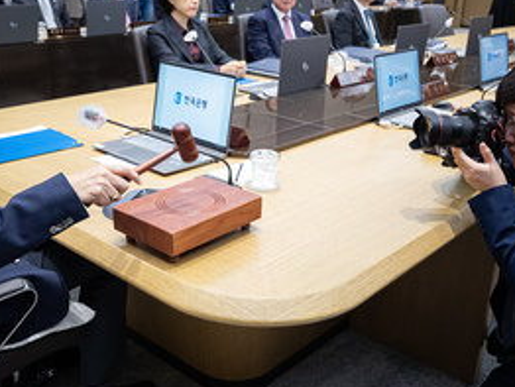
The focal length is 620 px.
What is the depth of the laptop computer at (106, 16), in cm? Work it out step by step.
Edge pixels: (84, 21), (128, 21)
Physical size ~ 32.6 cm
Size in pixels = 128 - 84 = 44 px
Distance = focal length * physical size / size in pixels = 620 * 32.6 / 44 = 459.4 cm
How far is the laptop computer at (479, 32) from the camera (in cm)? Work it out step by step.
Edge pixels: (481, 16), (476, 55)
Physical size ~ 27.1 cm
Size in pixels = sqrt((481 - 476)**2 + (55 - 16)**2) = 39 px
Distance = focal length * physical size / size in pixels = 620 * 27.1 / 39 = 430.8 cm
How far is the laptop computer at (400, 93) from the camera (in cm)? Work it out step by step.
Edge pixels: (395, 52), (402, 127)
Physical size ~ 32.6 cm
Size in pixels = sqrt((402 - 395)**2 + (127 - 52)**2) = 75 px
Distance = focal length * physical size / size in pixels = 620 * 32.6 / 75 = 269.5 cm
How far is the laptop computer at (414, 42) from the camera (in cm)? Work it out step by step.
Edge pixels: (419, 23), (419, 58)
Physical size ~ 20.4 cm
Size in pixels = 58 - 23 = 35 px
Distance = focal length * physical size / size in pixels = 620 * 20.4 / 35 = 361.4 cm
